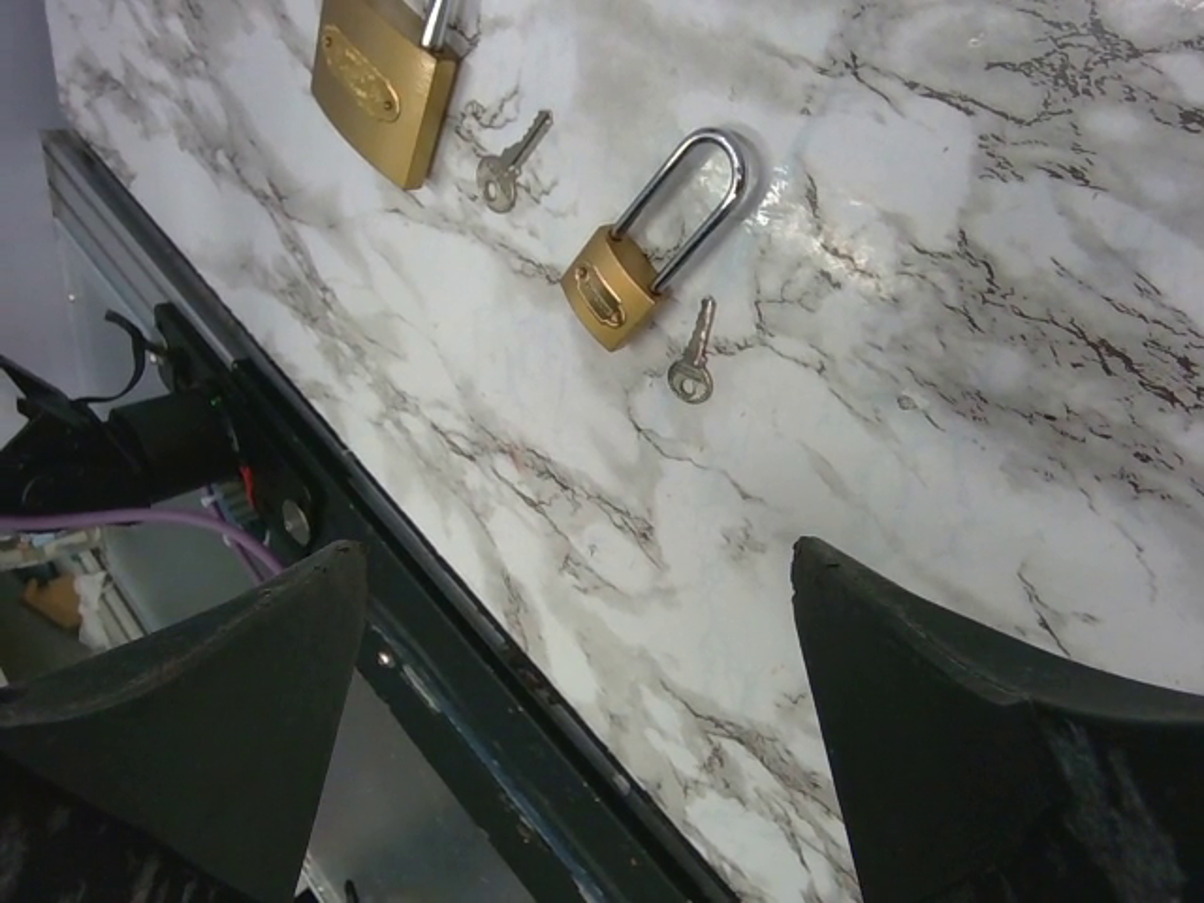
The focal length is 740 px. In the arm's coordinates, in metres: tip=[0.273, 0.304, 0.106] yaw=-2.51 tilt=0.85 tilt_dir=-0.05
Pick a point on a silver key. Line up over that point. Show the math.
Silver key: pixel (499, 168)
Where the gripper would land: (794, 432)
Error right in the image ≈ -0.116 m
Error up in the image ≈ 0.072 m
Image right, in the arm's axes = (cos(yaw), sin(yaw)) = (cos(-2.51), sin(-2.51)) = (-0.807, -0.590)
Image up, in the arm's axes = (-sin(yaw), cos(yaw)) = (0.590, -0.807)
Move = error right · image right + error up · image up = -0.116 · (-0.807, -0.590) + 0.072 · (0.590, -0.807) = (0.136, 0.010) m
Target = tip + move = (0.273, 0.304) + (0.136, 0.010) = (0.409, 0.314) m
Distance to move = √(0.136² + 0.010²) = 0.136 m
Lined up before the move (within 0.02 m)? 0.136 ≥ 0.02, so no
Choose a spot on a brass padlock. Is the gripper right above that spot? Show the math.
Brass padlock: pixel (612, 283)
Where the gripper would land: (794, 432)
Error right in the image ≈ -0.055 m
Error up in the image ≈ 0.039 m
Image right, in the arm's axes = (cos(yaw), sin(yaw)) = (cos(-2.51), sin(-2.51)) = (-0.807, -0.590)
Image up, in the arm's axes = (-sin(yaw), cos(yaw)) = (0.590, -0.807)
Move = error right · image right + error up · image up = -0.055 · (-0.807, -0.590) + 0.039 · (0.590, -0.807) = (0.067, 0.001) m
Target = tip + move = (0.273, 0.304) + (0.067, 0.001) = (0.340, 0.305) m
Distance to move = √(0.067² + 0.001²) = 0.067 m
Lined up (within 0.02 m)? 0.067 ≥ 0.02, so no
